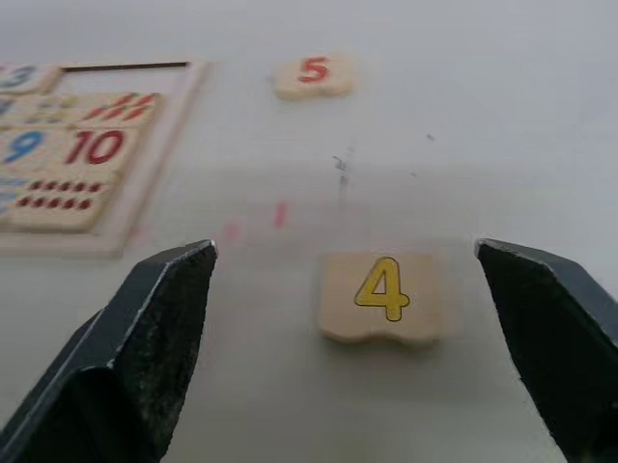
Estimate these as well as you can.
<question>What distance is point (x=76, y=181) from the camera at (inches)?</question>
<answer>Approx. 5.9 in.</answer>
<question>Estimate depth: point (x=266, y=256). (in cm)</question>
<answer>Approx. 12.3 cm.</answer>
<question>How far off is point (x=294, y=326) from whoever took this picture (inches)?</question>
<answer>Approx. 4.2 in.</answer>
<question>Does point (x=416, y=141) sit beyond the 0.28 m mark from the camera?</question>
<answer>No.</answer>
